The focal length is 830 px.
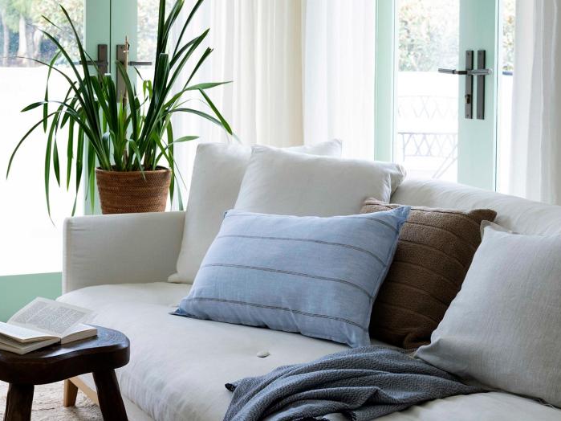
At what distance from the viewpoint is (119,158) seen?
3479 millimetres

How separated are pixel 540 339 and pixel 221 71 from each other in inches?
112

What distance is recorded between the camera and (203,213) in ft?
10.3

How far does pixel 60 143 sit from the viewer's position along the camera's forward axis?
4252mm

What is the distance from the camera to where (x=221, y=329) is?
2.43 metres

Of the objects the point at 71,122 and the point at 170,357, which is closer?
the point at 170,357

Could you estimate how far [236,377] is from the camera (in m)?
2.02

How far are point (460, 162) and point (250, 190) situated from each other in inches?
45.7

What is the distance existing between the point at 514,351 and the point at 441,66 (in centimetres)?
217

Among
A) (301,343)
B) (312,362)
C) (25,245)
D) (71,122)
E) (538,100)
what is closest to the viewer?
(312,362)

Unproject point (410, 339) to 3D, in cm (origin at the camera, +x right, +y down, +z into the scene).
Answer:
(35, 35, 225)

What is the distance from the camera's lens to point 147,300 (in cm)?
281

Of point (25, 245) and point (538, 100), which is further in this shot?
point (25, 245)

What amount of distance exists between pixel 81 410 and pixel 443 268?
1.46m

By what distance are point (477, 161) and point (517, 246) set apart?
1591 millimetres

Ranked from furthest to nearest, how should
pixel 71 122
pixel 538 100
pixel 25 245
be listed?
1. pixel 25 245
2. pixel 71 122
3. pixel 538 100

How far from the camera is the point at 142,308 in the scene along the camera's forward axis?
267cm

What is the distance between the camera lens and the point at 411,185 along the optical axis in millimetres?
2819

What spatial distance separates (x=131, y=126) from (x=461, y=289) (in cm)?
271

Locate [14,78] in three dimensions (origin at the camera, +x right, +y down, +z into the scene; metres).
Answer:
(-1.32, -0.66, 4.14)

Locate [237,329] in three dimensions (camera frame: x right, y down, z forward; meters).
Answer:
(-0.13, 0.35, 2.43)

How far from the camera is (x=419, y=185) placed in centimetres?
279

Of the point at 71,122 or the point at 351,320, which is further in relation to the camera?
the point at 71,122
